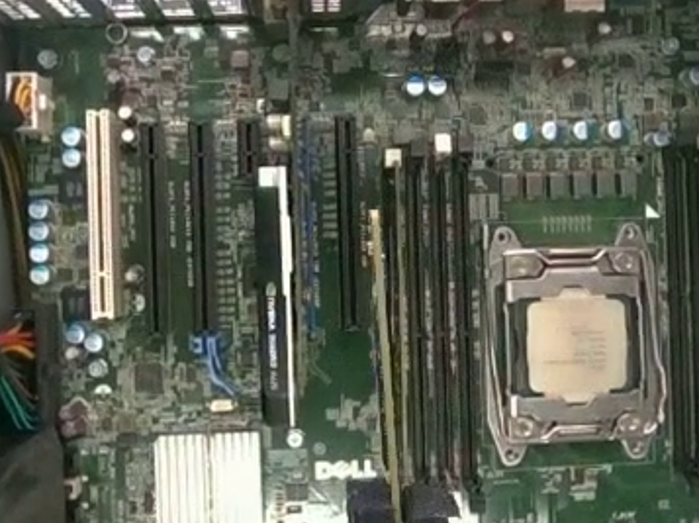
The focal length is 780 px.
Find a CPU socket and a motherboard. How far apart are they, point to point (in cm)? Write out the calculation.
CPU socket: pixel (572, 355), depth ≈ 33.1 cm
Motherboard: pixel (406, 247), depth ≈ 33.4 cm
Gap across the image ≈ 8.4 cm
Depth gap = 33.4 − 33.1 = 0.3 cm
Straight-line distance = √(gap across the image² + depth gap²) = √(8.4² + 0.3²) = 8.4 cm
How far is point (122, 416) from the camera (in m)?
0.328
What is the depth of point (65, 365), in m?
0.325
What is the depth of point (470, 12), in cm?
33.5
